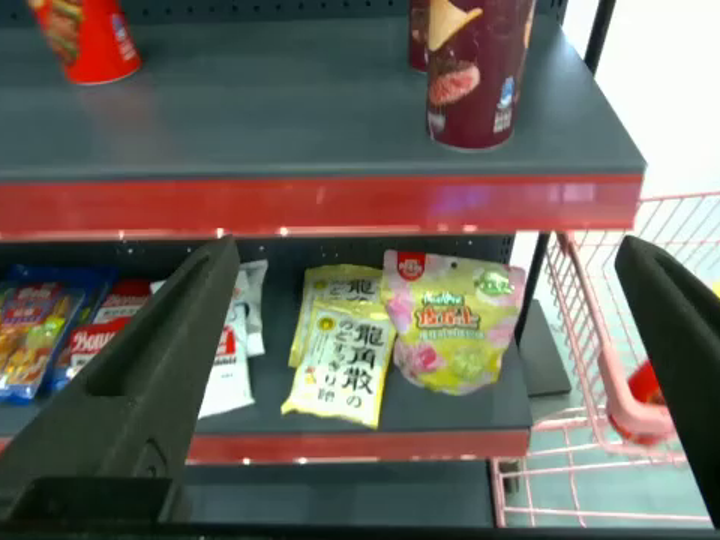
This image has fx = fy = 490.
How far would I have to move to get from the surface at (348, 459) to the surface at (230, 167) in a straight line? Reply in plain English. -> They're about 47.0 cm apart.
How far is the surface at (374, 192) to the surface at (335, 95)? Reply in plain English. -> roughly 12.9 cm
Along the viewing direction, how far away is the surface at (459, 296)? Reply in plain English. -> Its depth is about 58.7 cm.
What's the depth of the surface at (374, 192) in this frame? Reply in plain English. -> Depth: 34.1 cm.
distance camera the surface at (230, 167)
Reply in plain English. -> Looks like 35.1 cm.
